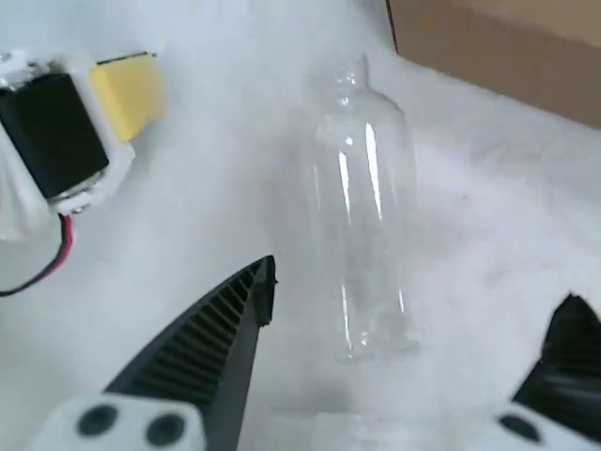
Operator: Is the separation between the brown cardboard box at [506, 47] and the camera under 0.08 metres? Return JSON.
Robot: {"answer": false}
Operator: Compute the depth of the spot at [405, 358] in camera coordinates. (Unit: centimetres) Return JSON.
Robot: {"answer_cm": 17.3}
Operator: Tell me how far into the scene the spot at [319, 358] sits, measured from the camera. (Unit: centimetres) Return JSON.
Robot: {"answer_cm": 18.3}
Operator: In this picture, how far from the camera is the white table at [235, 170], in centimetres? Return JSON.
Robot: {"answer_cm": 22.1}
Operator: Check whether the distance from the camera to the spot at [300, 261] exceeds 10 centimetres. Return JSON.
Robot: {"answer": true}
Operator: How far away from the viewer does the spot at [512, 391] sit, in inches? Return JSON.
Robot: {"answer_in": 6.3}
